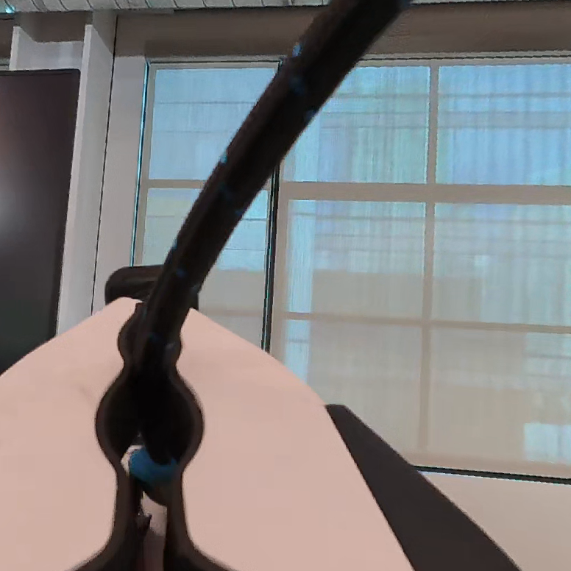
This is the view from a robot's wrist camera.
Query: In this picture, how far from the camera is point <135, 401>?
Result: Around 10 centimetres.
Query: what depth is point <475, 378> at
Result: Around 305 centimetres.
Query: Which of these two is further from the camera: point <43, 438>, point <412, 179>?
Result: Point <412, 179>.
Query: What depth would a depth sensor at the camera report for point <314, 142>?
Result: Around 325 centimetres.
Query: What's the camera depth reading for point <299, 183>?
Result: Around 320 centimetres.
